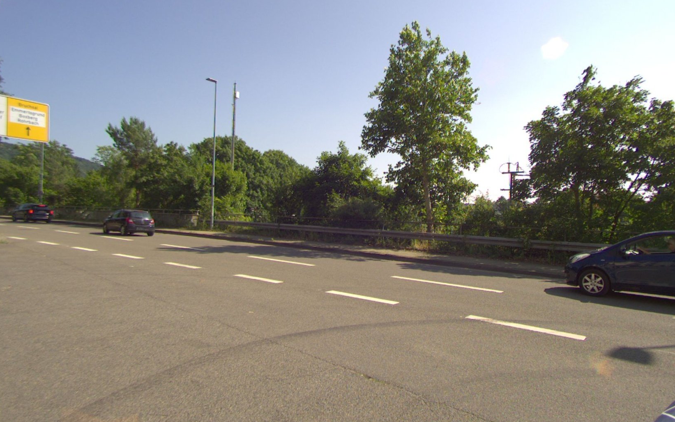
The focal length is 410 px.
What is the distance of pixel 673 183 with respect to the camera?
14.1 metres

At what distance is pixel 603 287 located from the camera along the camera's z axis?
8.87 metres

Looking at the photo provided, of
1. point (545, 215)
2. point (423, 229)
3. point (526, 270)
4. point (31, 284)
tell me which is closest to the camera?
point (31, 284)

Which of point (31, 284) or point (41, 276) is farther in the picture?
point (41, 276)

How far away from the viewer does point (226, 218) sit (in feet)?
92.6

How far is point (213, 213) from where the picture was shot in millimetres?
28604

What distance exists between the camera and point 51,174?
46936mm

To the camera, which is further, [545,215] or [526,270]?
[545,215]

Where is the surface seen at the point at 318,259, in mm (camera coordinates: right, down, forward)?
(-666, 1645, 14316)

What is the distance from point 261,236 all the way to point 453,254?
38.4 ft

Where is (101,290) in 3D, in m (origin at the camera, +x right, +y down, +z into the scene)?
(-4.14, 1.34, 7.27)

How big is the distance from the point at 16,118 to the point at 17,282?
71.6 ft

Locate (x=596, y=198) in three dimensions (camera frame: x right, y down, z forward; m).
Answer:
(9.24, -0.44, 14.34)

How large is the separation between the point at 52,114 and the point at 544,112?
27830mm

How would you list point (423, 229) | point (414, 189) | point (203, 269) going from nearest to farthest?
point (203, 269) → point (423, 229) → point (414, 189)

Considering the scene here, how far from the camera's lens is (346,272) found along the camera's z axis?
11.3m

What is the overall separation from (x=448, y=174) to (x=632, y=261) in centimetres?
1382

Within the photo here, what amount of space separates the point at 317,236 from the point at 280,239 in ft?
6.51

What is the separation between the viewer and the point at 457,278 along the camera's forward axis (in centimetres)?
1073

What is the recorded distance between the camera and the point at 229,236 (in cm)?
2354

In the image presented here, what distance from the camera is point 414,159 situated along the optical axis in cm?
1947

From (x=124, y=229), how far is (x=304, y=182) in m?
10.3

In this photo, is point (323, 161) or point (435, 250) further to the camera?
point (323, 161)
